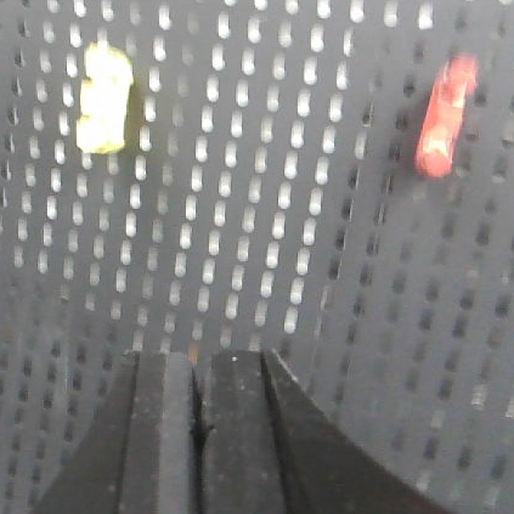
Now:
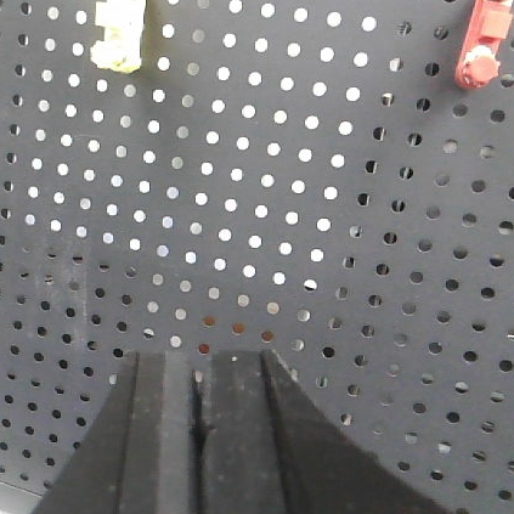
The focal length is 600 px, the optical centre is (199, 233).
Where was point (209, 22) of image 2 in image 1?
[188, 108]
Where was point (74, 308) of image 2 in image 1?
[55, 373]
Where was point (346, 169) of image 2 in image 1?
[317, 246]
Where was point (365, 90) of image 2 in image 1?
[332, 174]
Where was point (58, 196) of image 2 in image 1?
[42, 265]
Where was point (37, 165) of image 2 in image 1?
[22, 236]
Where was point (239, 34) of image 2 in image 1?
[216, 120]
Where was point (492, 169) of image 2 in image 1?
[451, 250]
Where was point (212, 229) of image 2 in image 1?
[190, 300]
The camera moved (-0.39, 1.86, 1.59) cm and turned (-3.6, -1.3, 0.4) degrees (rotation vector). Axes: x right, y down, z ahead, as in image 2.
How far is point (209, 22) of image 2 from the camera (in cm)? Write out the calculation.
In image 1: (188, 108)
Lens distortion: small
Without the rotation = (188, 108) rotated by (3.6, 1.3, -0.4) degrees = (201, 68)
Disparity in y = 68 - 22 = 46 px
Pixels from centre = 68 - 233 = -165 px
Depth = (focal length × move down - pixels from centre × move ahead) / disparity = (600 × 1.86 - (-165) × 1.59) / 46 = (1116 - (-262.35)) / 46 = 1378.35 / 46 = 30.0 cm
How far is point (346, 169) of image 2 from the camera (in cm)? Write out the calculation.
In image 1: (317, 246)
Lens distortion: small
Without the rotation = (317, 246) rotated by (3.6, 1.3, -0.4) degrees = (331, 207)
Disparity in y = 207 - 169 = 38 px
Pixels from centre = 207 - 233 = -26 px
Depth = (focal length × move down - pixels from centre × move ahead) / disparity = (600 × 1.86 - (-26) × 1.59) / 38 = (1116 - (-41.34)) / 38 = 1157.34 / 38 = 30.5 cm
